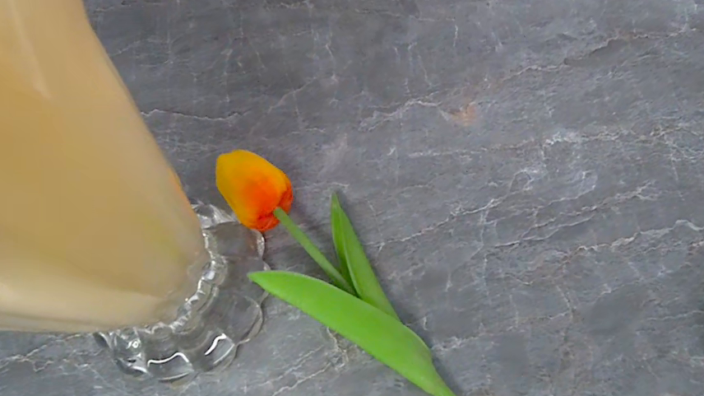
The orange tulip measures 29 millimetres across.
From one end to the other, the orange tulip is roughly 42 millimetres.
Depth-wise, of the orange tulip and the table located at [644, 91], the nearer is the orange tulip.
